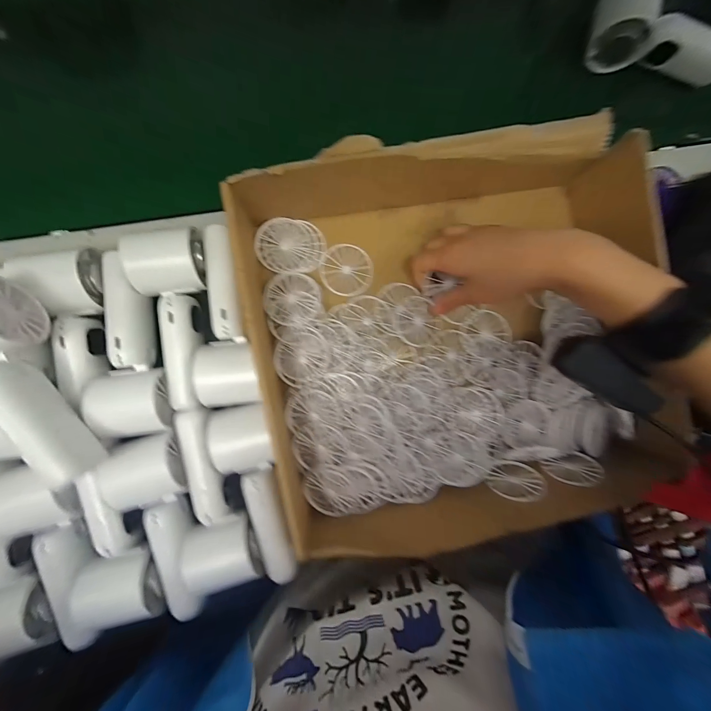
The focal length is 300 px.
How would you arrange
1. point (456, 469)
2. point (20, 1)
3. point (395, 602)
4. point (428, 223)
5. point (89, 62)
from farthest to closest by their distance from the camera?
point (89, 62) → point (20, 1) → point (428, 223) → point (456, 469) → point (395, 602)

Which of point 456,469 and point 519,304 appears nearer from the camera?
point 456,469

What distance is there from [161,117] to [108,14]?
0.15 meters

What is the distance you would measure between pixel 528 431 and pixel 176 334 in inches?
13.47

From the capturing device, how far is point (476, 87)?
2.335ft

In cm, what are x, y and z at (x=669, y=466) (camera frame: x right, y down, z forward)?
(28.8, 10.2, 27.8)

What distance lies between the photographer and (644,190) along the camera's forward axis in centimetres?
25.5

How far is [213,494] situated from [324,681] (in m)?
0.15

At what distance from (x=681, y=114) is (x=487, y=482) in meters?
0.50

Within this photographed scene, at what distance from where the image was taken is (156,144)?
27.01 inches

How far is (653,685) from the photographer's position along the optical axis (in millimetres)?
129

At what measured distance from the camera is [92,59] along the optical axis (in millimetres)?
565

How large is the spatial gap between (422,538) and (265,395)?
0.19 m

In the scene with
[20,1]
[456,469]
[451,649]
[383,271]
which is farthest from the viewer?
[20,1]

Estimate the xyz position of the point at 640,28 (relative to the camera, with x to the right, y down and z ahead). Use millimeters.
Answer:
(278, -318, 295)

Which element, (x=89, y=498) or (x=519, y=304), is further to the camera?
(x=519, y=304)

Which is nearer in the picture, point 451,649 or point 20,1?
point 451,649

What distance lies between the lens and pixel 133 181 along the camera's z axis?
672 mm

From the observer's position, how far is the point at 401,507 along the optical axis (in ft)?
0.96

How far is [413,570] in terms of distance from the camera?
0.26m

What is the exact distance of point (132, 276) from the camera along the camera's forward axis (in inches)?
9.78

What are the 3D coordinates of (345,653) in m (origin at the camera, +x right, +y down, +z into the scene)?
(-0.007, 0.219, 0.223)

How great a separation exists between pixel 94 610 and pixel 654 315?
47.0 centimetres
